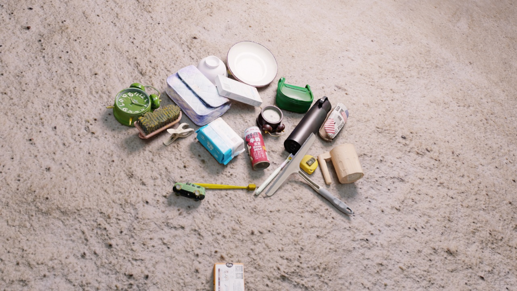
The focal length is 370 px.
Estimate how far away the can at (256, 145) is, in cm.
114.5
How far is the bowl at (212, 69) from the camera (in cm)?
127.5
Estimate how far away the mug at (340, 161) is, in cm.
117.9
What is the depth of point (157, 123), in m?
1.073
